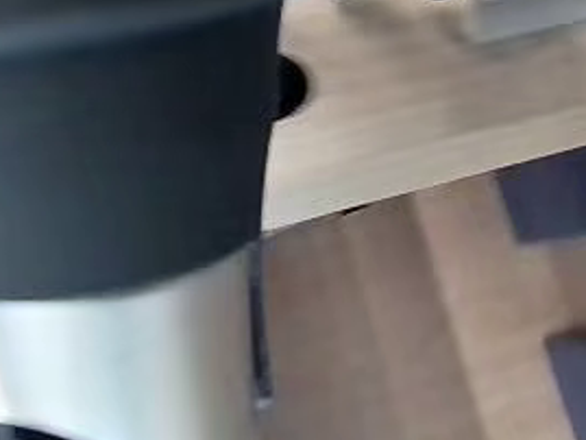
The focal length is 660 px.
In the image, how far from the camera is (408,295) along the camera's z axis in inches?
20.82

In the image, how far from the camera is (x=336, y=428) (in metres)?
0.528

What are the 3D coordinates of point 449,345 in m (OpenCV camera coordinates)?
(0.125, 0.099, 0.527)

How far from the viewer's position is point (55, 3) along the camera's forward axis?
3.9 cm

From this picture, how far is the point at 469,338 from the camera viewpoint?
0.527m

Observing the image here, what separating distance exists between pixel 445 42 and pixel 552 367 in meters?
0.404

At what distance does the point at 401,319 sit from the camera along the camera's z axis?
528 millimetres

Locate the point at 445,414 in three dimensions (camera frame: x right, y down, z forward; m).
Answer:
(0.121, 0.153, 0.527)

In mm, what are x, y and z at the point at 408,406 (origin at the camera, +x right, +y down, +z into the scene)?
(91, 145, 528)

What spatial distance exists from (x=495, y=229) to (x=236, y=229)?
502 millimetres

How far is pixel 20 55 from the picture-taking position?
0.133 ft

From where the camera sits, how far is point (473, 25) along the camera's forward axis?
0.570 ft

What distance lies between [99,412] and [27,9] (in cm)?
3.1

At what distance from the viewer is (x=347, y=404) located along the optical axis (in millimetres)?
529

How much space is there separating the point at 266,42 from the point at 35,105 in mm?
17

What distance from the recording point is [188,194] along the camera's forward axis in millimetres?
50
